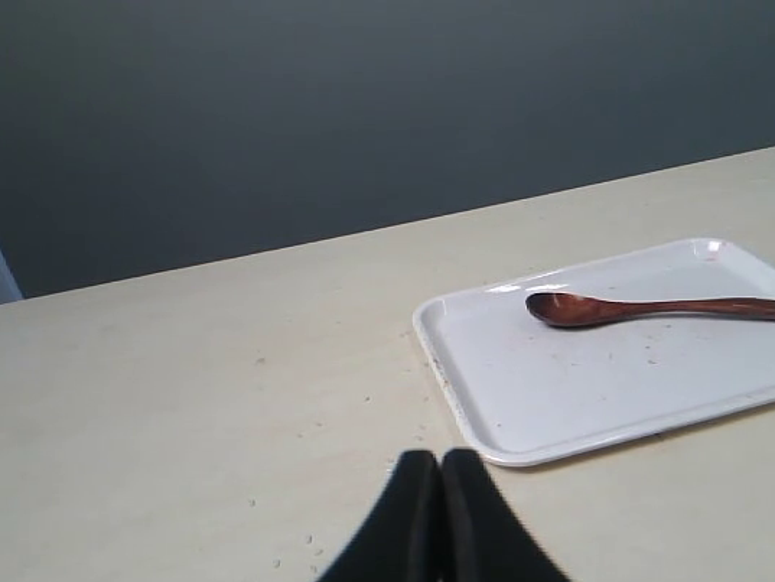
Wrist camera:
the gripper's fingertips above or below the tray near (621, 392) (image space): below
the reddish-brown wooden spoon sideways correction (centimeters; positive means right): +17
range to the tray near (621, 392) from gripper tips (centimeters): 34
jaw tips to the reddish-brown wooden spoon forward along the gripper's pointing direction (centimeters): 38
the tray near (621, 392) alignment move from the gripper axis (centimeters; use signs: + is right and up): (+12, -13)
